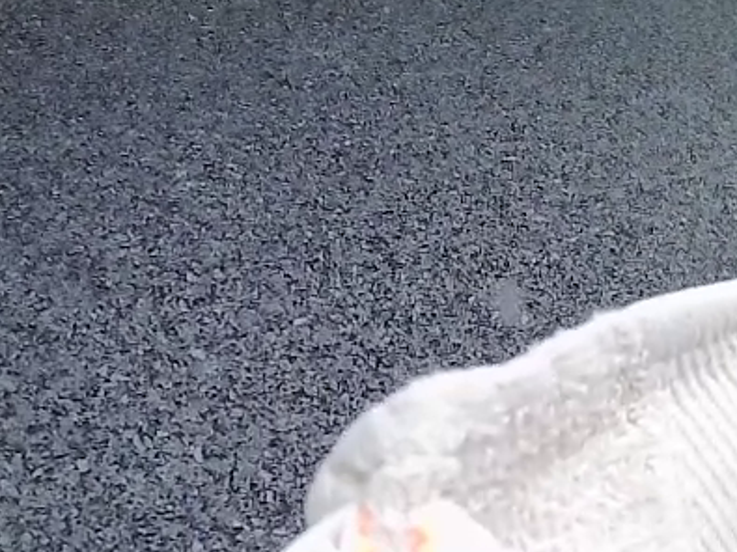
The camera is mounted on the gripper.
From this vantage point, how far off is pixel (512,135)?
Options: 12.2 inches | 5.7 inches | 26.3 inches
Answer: 12.2 inches
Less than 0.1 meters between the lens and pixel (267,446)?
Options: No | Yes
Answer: No
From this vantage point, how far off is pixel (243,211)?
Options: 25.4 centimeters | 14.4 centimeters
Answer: 25.4 centimeters
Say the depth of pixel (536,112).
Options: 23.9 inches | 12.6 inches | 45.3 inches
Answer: 12.6 inches
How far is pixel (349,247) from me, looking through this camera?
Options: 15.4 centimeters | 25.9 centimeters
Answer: 25.9 centimeters
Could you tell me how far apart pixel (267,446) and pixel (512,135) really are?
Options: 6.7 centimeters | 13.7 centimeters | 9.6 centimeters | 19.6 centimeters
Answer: 13.7 centimeters
